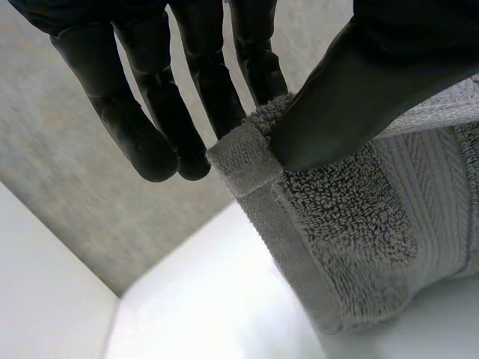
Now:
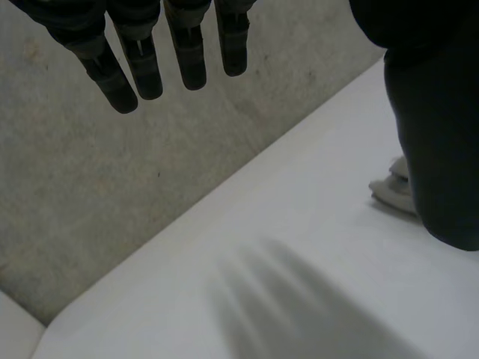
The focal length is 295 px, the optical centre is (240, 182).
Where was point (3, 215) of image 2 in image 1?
[88, 208]
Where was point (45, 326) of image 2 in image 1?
[118, 297]
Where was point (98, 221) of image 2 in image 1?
[158, 214]
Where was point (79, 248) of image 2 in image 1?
[144, 236]
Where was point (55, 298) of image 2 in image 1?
[125, 275]
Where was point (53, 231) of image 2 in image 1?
[124, 222]
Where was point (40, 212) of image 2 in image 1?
[115, 206]
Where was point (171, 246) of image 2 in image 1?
[220, 233]
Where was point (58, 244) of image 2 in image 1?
[127, 232]
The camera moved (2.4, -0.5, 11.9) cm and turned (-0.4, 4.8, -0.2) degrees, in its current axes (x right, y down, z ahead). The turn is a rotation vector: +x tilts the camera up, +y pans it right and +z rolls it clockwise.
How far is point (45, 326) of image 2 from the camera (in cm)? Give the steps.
Match in image 1: (118, 297)
Lens distortion: small
With the camera's turn undone = (118, 297) rotated by (0.4, -4.8, 0.2) degrees = (88, 299)
Parallax in x = 88 − 45 = 43 px
Pixels from centre = 88 − 240 = -152 px
Depth = (focal length × move right − pixels from centre × move ahead) ÷ parallax = (295 × 2.4 − (-152) × 11.9) ÷ 43 = (708 − (-1808.8)) ÷ 43 = 2516.8 ÷ 43 = 58.5 cm
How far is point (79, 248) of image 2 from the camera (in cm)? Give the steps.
Match in image 1: (144, 236)
Lens distortion: small
With the camera's turn undone = (144, 236) rotated by (0.4, -4.8, 0.2) degrees = (116, 235)
Parallax in x = 116 − 79 = 37 px
Pixels from centre = 116 − 240 = -124 px
Depth = (focal length × move right − pixels from centre × move ahead) ÷ parallax = (295 × 2.4 − (-124) × 11.9) ÷ 37 = (708 − (-1475.6)) ÷ 37 = 2183.6 ÷ 37 = 59.0 cm
